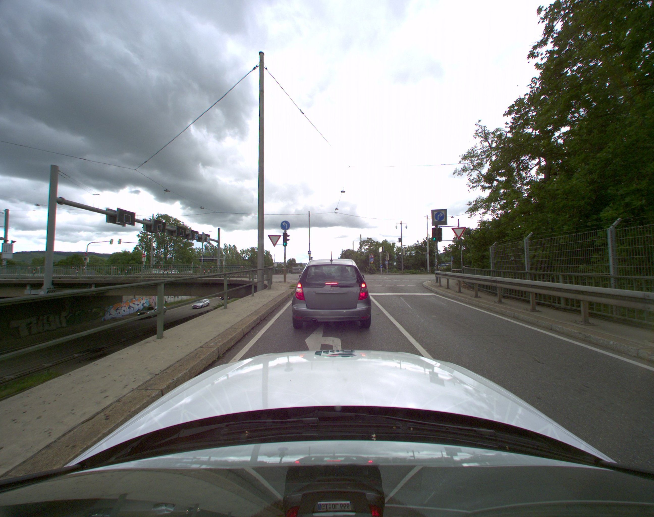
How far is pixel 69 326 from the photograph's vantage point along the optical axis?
1243 inches

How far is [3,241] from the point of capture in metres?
38.2

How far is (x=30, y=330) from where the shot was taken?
2737cm

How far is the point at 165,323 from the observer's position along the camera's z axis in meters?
33.9

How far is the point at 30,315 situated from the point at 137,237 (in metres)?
49.3

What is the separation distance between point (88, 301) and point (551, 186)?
4983cm

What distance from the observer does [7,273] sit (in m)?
17.0

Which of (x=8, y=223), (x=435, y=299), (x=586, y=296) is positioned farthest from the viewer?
(x=8, y=223)

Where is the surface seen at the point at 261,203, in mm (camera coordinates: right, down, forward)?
(-3396, -2573, 11872)

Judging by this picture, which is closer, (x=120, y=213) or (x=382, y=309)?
(x=382, y=309)

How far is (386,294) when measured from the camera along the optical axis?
11.1 metres

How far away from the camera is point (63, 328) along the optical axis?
30.7 meters

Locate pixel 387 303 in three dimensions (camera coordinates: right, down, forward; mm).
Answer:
(1945, 1599, 8576)

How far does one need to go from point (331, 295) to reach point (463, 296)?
6.66 meters

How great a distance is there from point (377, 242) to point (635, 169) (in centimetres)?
5298

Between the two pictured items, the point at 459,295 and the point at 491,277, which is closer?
the point at 491,277

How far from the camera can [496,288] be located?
9.55m

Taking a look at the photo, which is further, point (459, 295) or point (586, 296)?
point (459, 295)

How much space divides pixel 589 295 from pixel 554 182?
22.5ft

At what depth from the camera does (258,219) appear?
1184 centimetres

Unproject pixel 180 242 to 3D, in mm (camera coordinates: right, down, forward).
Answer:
(-48288, -4483, 77949)

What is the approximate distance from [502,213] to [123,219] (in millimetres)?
29476

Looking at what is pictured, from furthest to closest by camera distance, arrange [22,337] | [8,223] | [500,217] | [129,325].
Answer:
1. [8,223]
2. [129,325]
3. [22,337]
4. [500,217]
